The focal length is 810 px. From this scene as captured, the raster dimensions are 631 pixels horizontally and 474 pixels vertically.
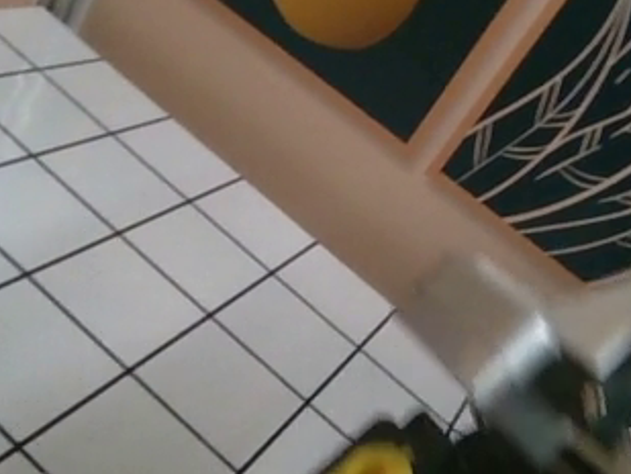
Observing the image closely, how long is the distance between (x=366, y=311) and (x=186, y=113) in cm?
31.1

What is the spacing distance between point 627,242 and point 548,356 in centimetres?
60.1

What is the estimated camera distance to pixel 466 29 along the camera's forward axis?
29.08 inches

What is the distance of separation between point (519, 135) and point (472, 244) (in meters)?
0.117

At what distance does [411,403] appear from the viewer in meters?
0.675

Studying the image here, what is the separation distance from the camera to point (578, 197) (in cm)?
73.9

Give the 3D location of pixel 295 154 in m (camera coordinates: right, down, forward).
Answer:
(-0.021, -0.087, 0.846)

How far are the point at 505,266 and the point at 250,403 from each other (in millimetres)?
326

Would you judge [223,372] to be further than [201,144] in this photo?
No

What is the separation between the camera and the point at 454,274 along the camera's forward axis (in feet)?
0.659

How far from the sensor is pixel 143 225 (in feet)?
2.194

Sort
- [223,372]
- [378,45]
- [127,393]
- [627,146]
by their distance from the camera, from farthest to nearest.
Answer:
1. [378,45]
2. [627,146]
3. [223,372]
4. [127,393]

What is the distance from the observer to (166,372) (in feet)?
1.834

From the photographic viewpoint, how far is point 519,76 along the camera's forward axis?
2.395 feet

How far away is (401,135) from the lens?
79.5 cm

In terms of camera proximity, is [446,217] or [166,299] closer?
[166,299]

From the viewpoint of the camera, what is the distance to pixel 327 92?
2.670ft

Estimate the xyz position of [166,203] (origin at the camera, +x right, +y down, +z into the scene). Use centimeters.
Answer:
(-13.1, -3.0, 70.9)

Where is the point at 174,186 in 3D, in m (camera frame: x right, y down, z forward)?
(-0.128, -0.046, 0.734)

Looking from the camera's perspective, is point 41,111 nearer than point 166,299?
No

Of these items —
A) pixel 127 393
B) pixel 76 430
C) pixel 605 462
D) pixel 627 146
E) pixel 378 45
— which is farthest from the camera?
pixel 378 45

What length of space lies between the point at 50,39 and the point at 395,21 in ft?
1.148

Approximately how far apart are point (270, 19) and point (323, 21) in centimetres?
5.9
